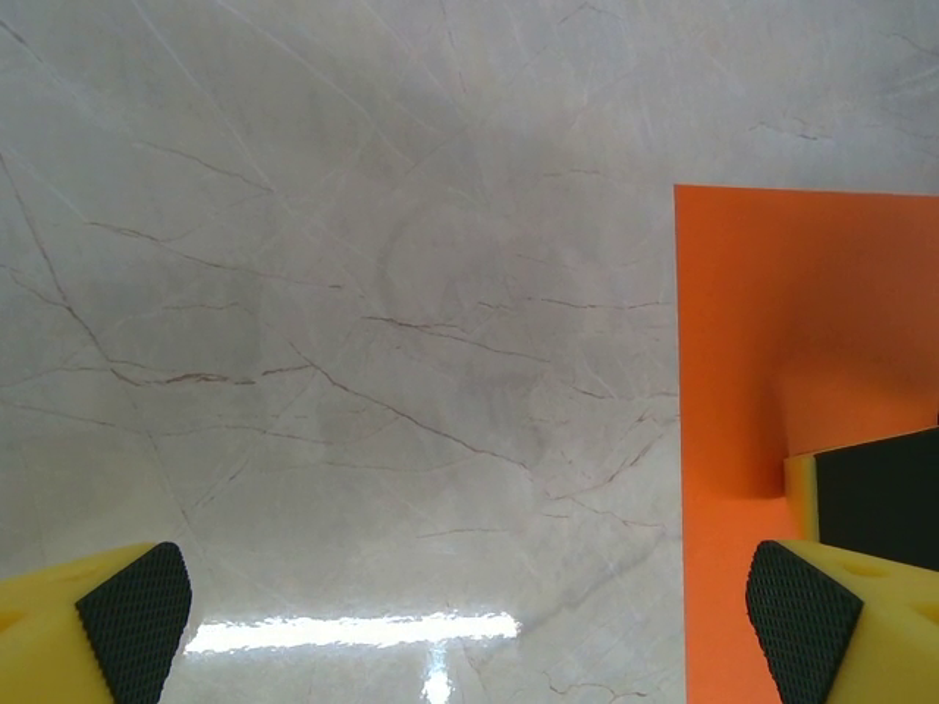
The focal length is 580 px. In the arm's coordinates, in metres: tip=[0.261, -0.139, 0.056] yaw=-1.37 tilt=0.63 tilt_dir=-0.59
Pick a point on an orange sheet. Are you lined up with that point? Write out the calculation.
Orange sheet: at (810, 289)
Spot straight below the gripper: (380, 507)
Error right in the picture ~ 0.147 m
Error up in the picture ~ 0.054 m
Picture right, in the arm's axes = (cos(yaw), sin(yaw)) = (cos(-1.37), sin(-1.37)) = (0.199, -0.980)
Picture up, in the arm's axes = (-sin(yaw), cos(yaw)) = (0.980, 0.199)
Move = error right * picture right + error up * picture up = 0.147 * (0.199, -0.980) + 0.054 * (0.980, 0.199) = (0.082, -0.133) m
Goal = tip + move = (0.261, -0.139) + (0.082, -0.133) = (0.343, -0.272) m
Distance to move = sqrt(0.082**2 + (-0.133)**2) = 0.156 m
Lined up (within 0.02 m)? 0.156 >= 0.02, so no
